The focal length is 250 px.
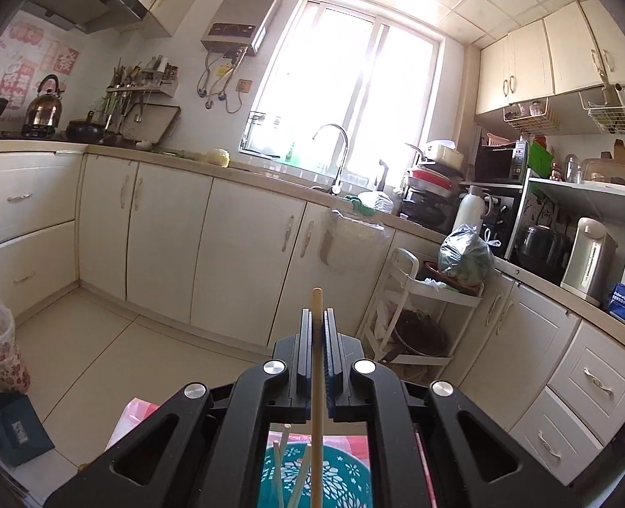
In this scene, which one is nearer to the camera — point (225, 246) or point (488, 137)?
point (225, 246)

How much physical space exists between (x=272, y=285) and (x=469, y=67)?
1962 mm

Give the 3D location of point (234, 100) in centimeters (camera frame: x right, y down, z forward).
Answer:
(-46.8, -92.2, 127.5)

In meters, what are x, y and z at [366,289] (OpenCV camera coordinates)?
(0.223, 0.146, 1.034)

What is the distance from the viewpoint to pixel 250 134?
139.5cm

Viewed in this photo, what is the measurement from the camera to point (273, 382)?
0.235ft

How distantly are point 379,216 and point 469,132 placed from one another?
1079mm

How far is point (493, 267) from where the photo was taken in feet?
2.429

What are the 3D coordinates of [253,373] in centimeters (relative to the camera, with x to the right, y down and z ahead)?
(-1.9, 3.8, 7.3)

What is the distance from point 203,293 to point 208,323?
0.152 meters

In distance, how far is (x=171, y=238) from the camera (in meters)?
0.934

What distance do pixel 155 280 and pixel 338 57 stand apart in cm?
171.5

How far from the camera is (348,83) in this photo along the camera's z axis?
1.375 meters

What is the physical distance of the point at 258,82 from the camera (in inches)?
49.71

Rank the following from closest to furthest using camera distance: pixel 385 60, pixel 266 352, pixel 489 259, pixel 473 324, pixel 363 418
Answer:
1. pixel 363 418
2. pixel 489 259
3. pixel 473 324
4. pixel 266 352
5. pixel 385 60

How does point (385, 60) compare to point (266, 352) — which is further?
point (385, 60)

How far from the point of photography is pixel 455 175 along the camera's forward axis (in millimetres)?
1225

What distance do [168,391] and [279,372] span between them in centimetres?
96.7

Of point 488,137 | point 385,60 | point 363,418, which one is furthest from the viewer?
point 385,60

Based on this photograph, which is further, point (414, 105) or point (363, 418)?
point (414, 105)

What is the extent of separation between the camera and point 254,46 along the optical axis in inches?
43.12

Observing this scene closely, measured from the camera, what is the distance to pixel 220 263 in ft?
3.200

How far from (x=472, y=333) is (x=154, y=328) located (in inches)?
55.08
